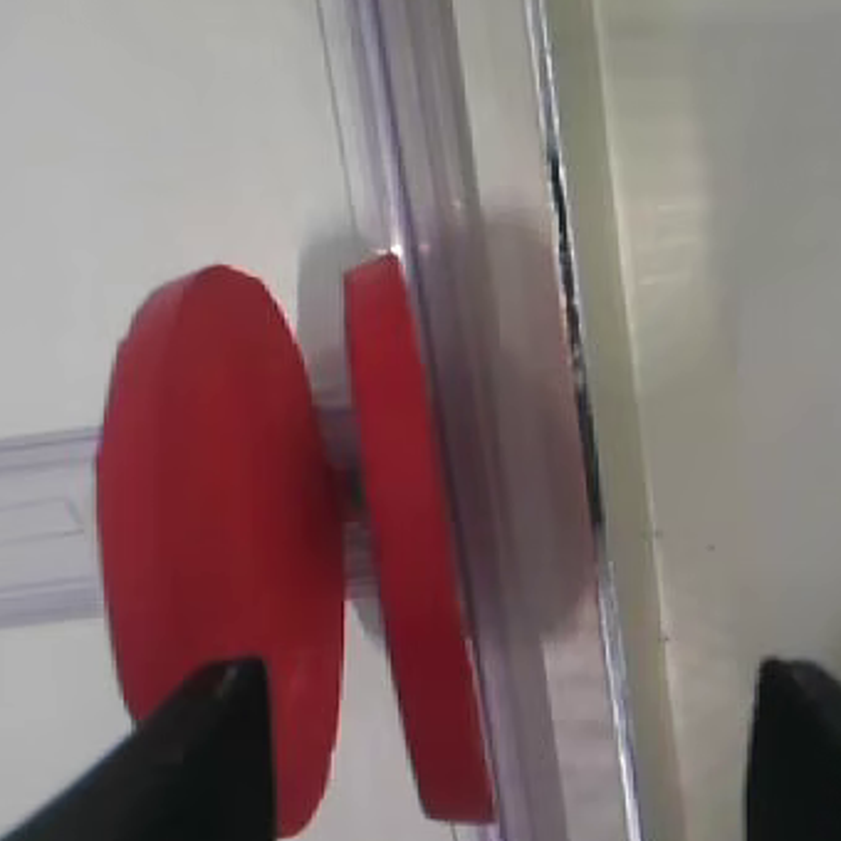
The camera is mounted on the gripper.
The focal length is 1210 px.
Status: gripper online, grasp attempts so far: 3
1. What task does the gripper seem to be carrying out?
Reaching towards red pieces
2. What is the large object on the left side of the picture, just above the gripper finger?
A red oval-shaped piece
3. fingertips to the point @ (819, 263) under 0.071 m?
No
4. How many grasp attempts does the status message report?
The status message reports 3 grasp attempts.
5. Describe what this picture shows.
Two red pieces, one broad and oval and one narrow, sit beside a clear strip over a pale surface, with dark gripper fingers at the bottom edge.
